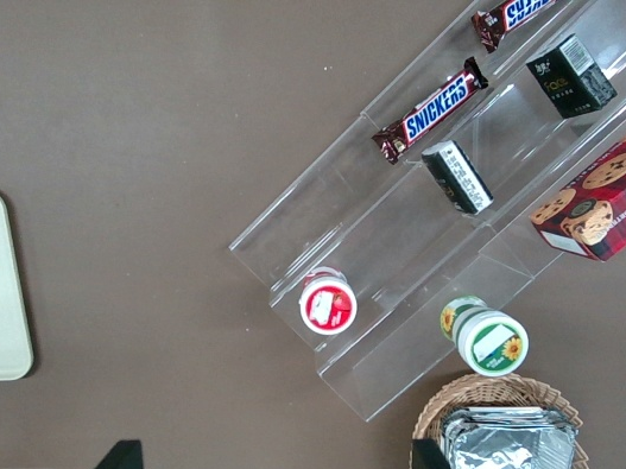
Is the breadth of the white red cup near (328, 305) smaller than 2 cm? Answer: No
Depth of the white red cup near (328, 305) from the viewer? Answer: Around 41.3 cm
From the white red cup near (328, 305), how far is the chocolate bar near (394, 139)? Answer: Around 19.6 cm
